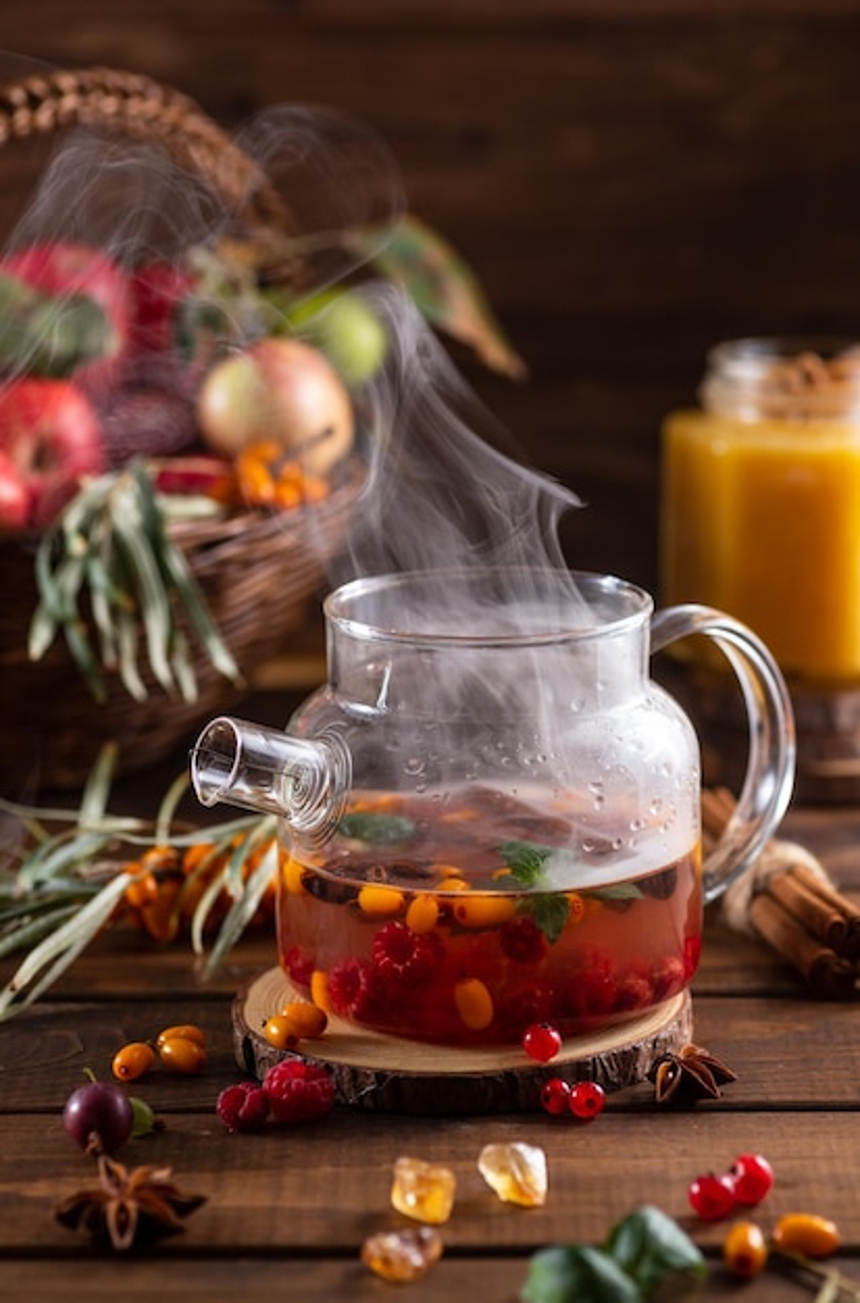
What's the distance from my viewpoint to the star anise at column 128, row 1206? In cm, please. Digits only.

66

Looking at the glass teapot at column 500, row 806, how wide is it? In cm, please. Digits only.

14

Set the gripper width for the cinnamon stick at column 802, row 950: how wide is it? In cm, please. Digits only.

1

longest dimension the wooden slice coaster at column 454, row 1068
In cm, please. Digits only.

11

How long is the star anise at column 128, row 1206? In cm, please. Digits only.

4

